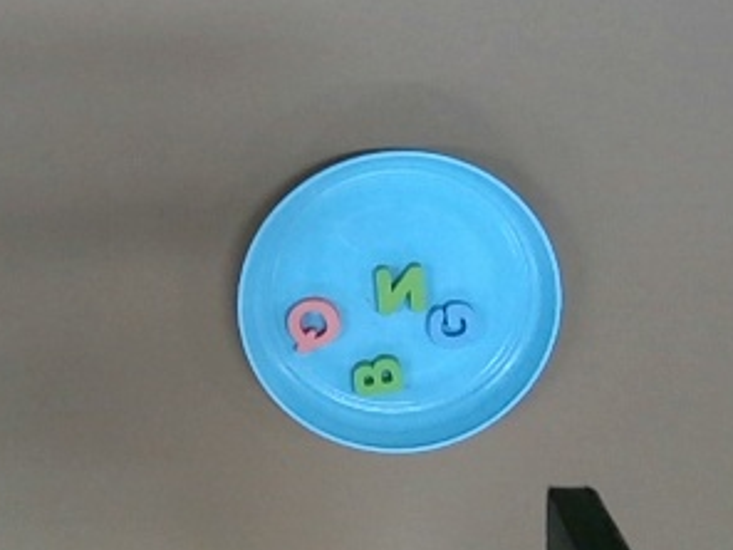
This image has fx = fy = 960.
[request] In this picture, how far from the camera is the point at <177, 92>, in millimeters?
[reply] 564
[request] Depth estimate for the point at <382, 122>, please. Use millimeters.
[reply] 577
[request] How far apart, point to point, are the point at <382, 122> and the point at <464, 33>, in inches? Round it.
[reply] 3
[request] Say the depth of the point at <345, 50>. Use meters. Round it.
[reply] 0.56
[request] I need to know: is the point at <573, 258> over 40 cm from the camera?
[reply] Yes.
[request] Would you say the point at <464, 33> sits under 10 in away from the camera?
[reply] No.
